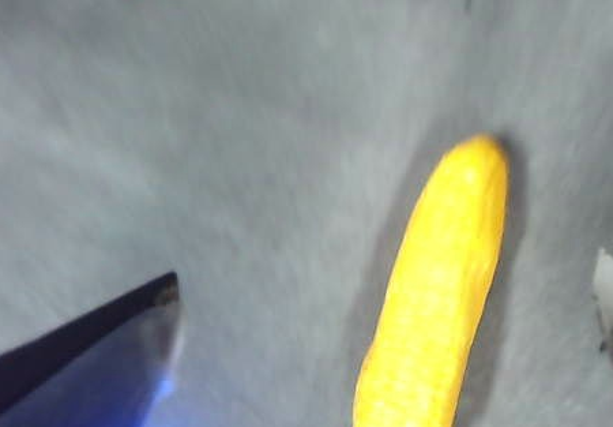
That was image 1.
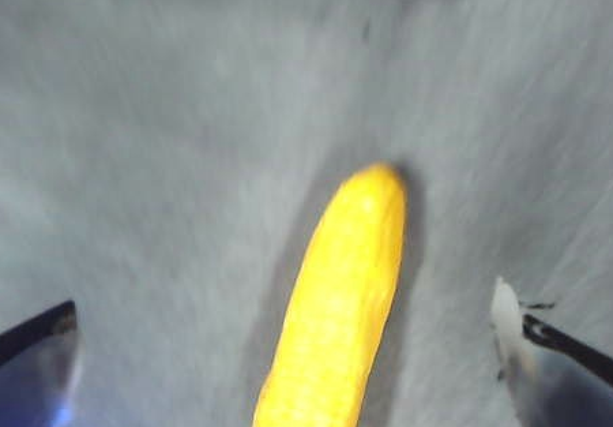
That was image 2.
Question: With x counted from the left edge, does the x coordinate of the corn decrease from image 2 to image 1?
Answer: No

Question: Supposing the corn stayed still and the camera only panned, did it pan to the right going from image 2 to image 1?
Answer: No

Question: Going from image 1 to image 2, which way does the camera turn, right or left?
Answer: Right

